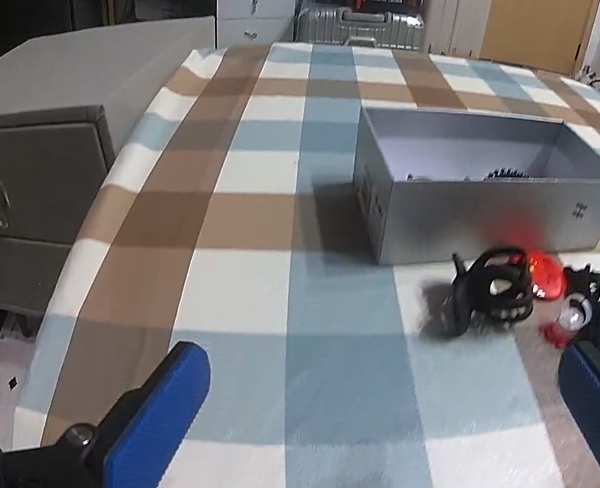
### How much distance separates the camera from the spot at (310, 373)?
That's 19.8 cm.

### Work out which of the spot at (542, 284) and the spot at (378, 454) is closer to the camera.
The spot at (378, 454) is closer.

### Checking: how far is the spot at (378, 454) from the spot at (486, 321)?
About 10.3 cm.

